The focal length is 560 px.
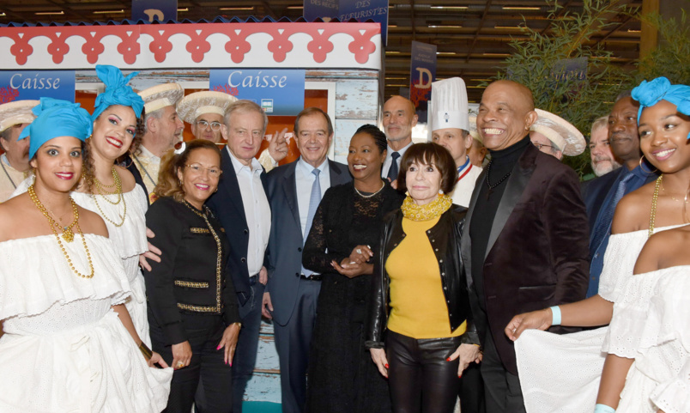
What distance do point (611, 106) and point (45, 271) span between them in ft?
12.5

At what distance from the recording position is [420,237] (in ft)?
8.96

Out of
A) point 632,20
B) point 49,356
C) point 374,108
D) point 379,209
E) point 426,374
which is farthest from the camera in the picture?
point 632,20

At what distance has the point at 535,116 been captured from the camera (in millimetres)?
2586

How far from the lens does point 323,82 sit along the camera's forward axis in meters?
4.72

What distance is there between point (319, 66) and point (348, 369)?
2.57 m

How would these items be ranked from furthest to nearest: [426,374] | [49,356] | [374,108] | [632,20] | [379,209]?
[632,20] → [374,108] → [379,209] → [426,374] → [49,356]

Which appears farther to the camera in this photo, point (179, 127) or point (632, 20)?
point (632, 20)

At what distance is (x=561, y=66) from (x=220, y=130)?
2403 mm

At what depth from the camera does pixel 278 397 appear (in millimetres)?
4539

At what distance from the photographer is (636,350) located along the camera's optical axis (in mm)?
1697

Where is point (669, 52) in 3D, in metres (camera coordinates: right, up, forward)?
(2.44, 1.15, 4.21)

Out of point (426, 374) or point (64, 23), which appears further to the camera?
point (64, 23)

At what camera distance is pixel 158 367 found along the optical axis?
106 inches

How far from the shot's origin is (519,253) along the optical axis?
7.73ft

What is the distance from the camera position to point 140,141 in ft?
9.53

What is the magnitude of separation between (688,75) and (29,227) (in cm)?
414

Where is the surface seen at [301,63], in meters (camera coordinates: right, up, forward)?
(-0.36, 1.19, 4.67)

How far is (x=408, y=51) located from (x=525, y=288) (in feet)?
39.0

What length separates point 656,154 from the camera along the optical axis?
75.3 inches

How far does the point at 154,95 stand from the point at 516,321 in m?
2.55

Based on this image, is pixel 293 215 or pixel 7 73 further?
pixel 7 73

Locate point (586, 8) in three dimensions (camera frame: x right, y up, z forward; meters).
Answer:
(1.64, 1.34, 3.80)
